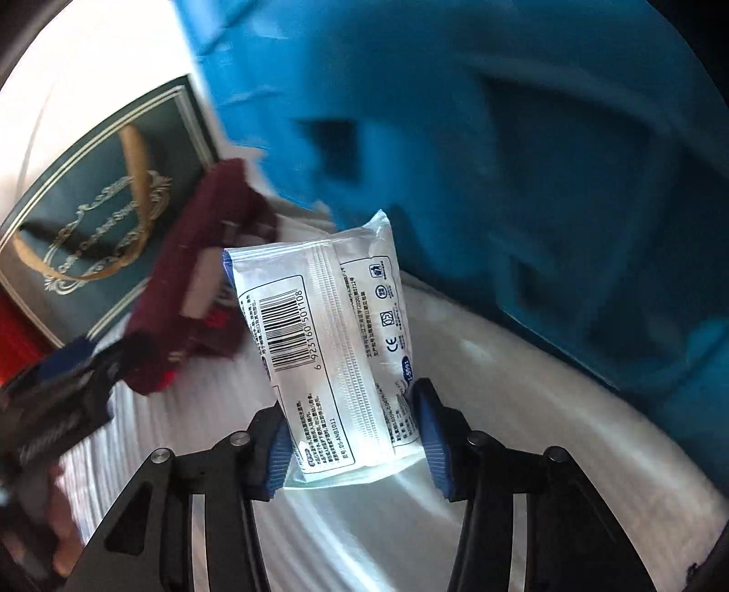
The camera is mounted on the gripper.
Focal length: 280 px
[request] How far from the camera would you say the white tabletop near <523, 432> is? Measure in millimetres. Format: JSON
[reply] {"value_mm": 94}
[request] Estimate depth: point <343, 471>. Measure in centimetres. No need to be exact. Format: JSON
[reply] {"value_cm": 9}
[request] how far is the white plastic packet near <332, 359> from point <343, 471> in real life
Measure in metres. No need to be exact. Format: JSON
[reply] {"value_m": 0.04}
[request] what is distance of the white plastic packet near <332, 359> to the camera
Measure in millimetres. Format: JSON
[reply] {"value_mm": 95}
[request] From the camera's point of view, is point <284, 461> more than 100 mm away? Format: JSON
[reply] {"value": false}
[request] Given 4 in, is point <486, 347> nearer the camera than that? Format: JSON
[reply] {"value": false}
